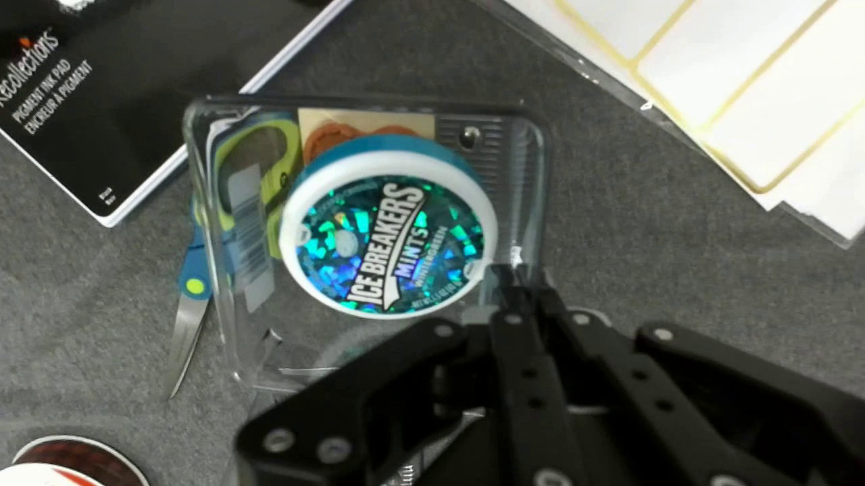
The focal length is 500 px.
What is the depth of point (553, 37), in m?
0.24
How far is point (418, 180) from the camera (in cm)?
15.4
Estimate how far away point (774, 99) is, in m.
0.25
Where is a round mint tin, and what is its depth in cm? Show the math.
Position in the image: (388, 230)
Edge pixels: (284, 209), (495, 245)
Span in the image = √((495 - 284)² + (245 - 209)²) = 214 px
Actual span ≈ 7.1 cm
Distance from the camera = focal length · actual span / span in the image = 500 · 7.1 / 214 = 16.6 cm
